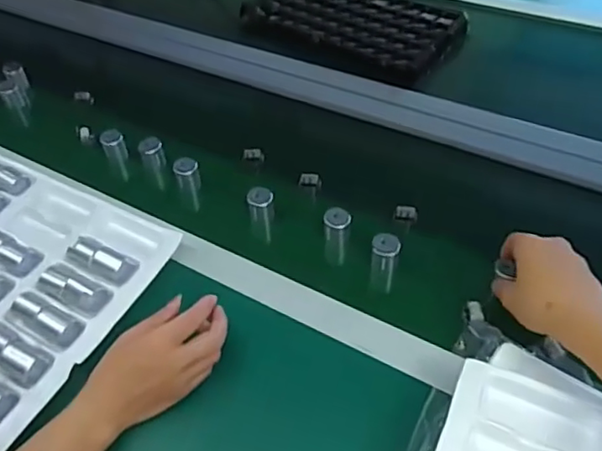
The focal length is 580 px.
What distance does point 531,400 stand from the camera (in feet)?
1.641

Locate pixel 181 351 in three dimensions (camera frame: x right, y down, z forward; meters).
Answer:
(-0.111, 0.113, 0.539)

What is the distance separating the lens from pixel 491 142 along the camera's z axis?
2.791 feet

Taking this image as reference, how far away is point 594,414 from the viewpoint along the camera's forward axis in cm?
49.1

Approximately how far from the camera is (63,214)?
0.698m

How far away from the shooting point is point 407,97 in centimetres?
86.7

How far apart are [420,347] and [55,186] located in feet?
1.620

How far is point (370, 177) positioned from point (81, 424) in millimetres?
539

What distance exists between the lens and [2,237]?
670 mm

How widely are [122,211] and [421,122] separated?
451mm

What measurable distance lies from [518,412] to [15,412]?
0.447 meters

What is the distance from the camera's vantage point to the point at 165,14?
4.641ft

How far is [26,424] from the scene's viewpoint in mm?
543

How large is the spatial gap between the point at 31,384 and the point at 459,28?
2.659 feet

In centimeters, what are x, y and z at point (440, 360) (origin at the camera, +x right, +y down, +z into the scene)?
(13.5, 12.9, 58.6)

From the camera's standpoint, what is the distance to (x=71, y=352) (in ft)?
1.908

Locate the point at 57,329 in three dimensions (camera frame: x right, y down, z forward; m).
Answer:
(-0.249, 0.103, 0.589)

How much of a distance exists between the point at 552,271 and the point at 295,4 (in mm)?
697
